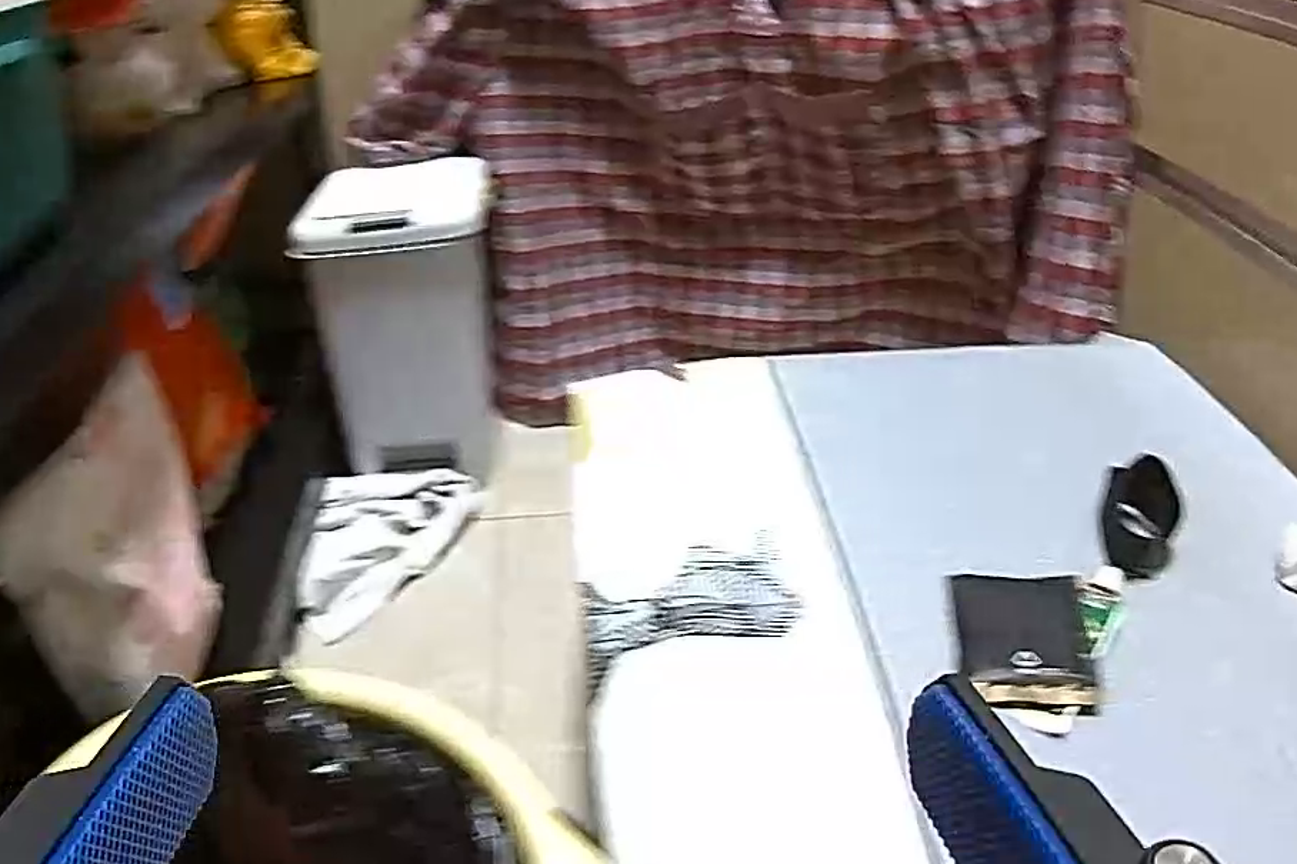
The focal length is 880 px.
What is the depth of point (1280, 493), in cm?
44.9
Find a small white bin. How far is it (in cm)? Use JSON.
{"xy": [392, 242], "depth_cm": 82.1}
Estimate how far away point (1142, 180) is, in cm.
65.7
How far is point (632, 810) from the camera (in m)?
0.337
